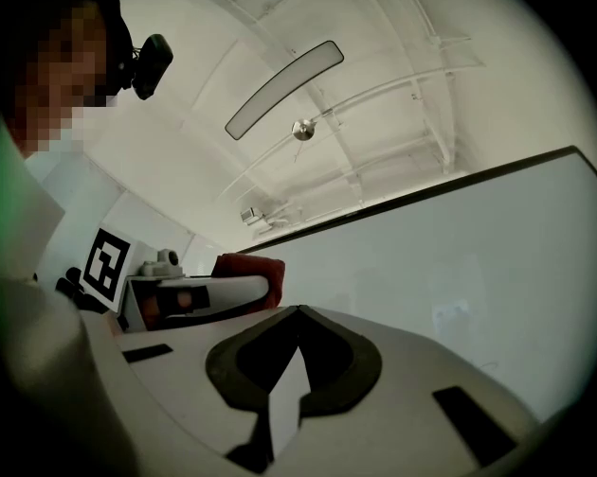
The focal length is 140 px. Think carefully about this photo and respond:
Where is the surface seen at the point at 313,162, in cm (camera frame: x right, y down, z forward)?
(24.2, -124.9, 217.2)

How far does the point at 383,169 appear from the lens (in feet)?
6.51

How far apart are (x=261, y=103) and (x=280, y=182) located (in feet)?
5.74

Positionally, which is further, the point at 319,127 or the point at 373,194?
the point at 373,194

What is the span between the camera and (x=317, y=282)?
24.3cm

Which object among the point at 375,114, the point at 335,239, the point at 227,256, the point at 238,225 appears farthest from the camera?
the point at 238,225

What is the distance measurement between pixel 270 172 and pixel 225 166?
3.017ft

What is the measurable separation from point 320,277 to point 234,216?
266.6 cm

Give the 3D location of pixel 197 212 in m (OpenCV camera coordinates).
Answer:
(-1.601, -0.407, 1.980)

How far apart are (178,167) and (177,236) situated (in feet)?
3.75

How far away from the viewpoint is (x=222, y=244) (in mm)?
2229

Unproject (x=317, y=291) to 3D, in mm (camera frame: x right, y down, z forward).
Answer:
(33, 90, 233)

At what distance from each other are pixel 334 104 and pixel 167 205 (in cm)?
261.8

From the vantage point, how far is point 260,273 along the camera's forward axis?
147mm

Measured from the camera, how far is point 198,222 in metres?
1.97

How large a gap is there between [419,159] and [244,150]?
108.83 inches

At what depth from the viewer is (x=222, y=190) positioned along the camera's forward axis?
2420 millimetres

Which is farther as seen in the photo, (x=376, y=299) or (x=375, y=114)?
(x=375, y=114)

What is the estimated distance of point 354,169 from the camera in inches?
77.03

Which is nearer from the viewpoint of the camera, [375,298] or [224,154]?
[375,298]

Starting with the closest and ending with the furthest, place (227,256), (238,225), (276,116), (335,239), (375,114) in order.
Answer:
(227,256), (335,239), (375,114), (276,116), (238,225)

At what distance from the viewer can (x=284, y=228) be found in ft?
8.00

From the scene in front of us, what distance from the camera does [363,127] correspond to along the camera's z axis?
59.90 inches
